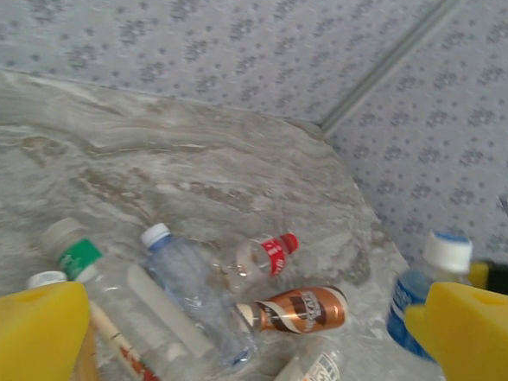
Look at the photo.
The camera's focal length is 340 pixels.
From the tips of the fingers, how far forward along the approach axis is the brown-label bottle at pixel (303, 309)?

24.5 centimetres

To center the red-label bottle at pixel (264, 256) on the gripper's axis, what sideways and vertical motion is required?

right: 1.3 centimetres / down: 21.5 centimetres

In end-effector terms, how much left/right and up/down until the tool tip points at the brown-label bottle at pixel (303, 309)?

right: 6.2 centimetres / down: 26.8 centimetres

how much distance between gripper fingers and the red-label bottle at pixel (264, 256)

35.7 centimetres

